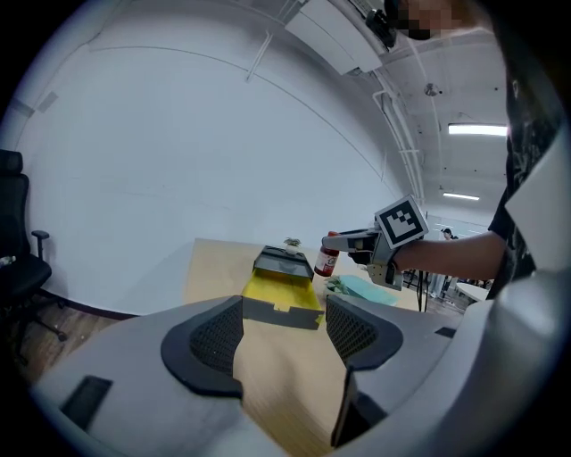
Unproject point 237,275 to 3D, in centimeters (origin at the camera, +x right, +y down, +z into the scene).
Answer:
(-17.8, 17.3, 46.6)

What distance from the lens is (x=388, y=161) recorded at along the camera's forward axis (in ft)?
7.721

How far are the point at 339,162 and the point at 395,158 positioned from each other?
2.631m

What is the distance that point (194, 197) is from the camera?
2.506 feet

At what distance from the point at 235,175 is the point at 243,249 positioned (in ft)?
1.702

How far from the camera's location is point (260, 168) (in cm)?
97.5

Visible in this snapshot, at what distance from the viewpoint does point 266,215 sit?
41.93 inches

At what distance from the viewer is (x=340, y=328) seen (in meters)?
0.074

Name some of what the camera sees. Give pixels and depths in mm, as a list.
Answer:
- bottle [327,257]: 285 mm
- box [280,289]: 421 mm

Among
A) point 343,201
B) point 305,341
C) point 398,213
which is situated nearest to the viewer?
point 398,213

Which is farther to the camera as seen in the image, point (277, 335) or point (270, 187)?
point (270, 187)

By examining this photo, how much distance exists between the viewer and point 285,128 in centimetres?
101.9

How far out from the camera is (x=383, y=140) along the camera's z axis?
2131mm

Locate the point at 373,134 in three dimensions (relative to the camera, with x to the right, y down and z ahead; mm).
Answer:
(1564, -1695, 1877)

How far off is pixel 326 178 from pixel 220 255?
125.9 centimetres

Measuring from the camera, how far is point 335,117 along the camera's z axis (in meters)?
1.325

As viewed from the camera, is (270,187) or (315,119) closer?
(270,187)

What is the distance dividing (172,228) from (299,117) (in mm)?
1409
